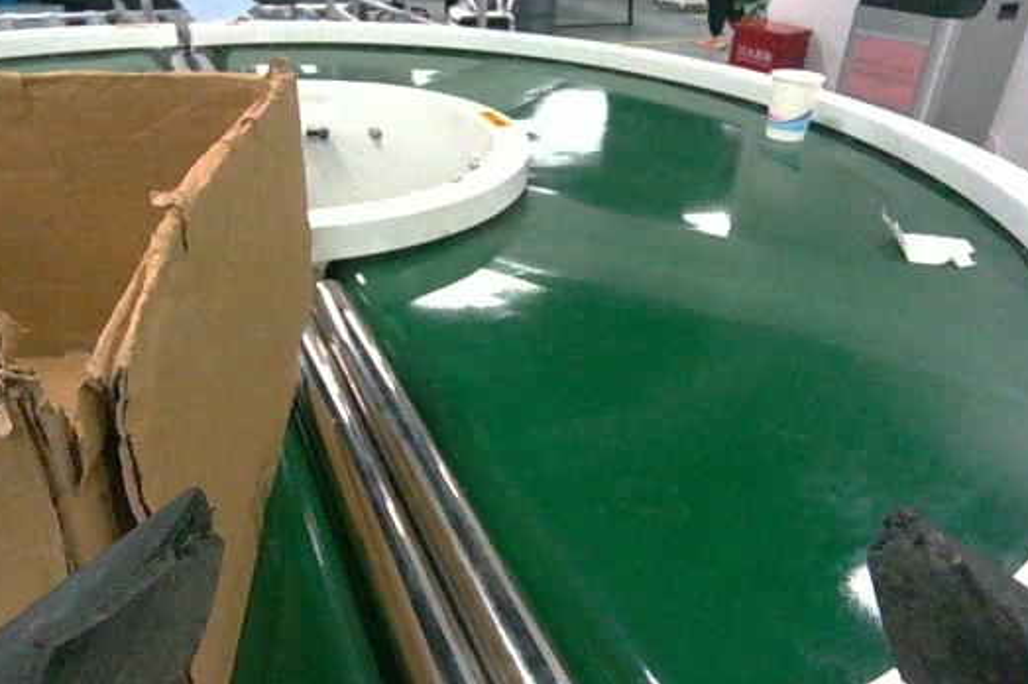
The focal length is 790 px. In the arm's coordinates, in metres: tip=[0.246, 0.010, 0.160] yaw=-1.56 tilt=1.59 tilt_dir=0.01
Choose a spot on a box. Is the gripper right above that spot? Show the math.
Box: pixel (118, 211)
Going straight down, the gripper lands: below the picture
Offset right in the picture ≈ -0.226 m
Offset up in the picture ≈ 0.366 m
Picture right, in the arm's axes = (cos(yaw), sin(yaw)) = (cos(-1.56), sin(-1.56)) = (0.011, -1.000)
Picture up, in the arm's axes = (-sin(yaw), cos(yaw)) = (1.000, 0.011)
Move = offset right * picture right + offset up * picture up = -0.226 * (0.011, -1.000) + 0.366 * (1.000, 0.011) = (0.364, 0.230) m
Target = tip + move = (0.246, 0.010) + (0.364, 0.230) = (0.610, 0.240) m
Distance to move = sqrt(0.364^2 + 0.230^2) = 0.431 m
Lined up (within 0.02 m)? 0.431 >= 0.02, so no
